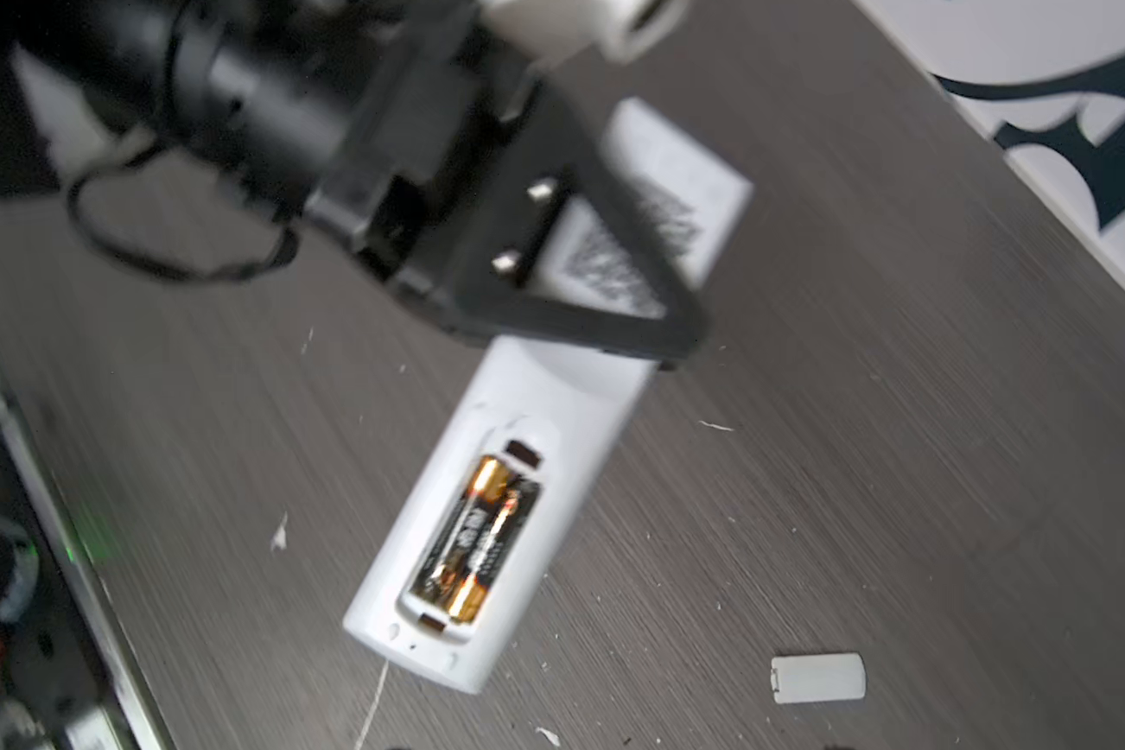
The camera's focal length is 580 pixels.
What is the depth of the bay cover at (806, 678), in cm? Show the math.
Real size ≈ 6.2 cm
Endpoints: (770, 680), (866, 676)
Size in the image = sqrt((866 - 770)^2 + (680 - 676)^2) = 96 px
Distance from the camera = focal length * real size / size in the image = 580 * 6.2 / 96 = 37.5 cm
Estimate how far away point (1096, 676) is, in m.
0.38
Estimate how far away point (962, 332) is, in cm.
43.7
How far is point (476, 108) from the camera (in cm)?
13.9
